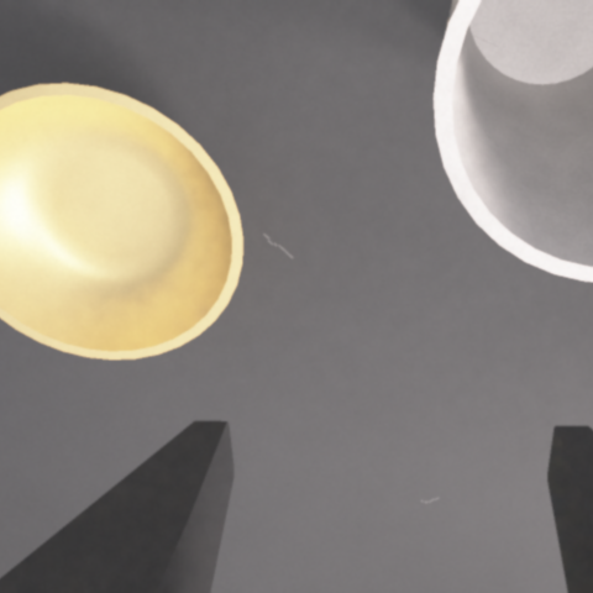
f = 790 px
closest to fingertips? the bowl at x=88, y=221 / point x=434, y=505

the bowl

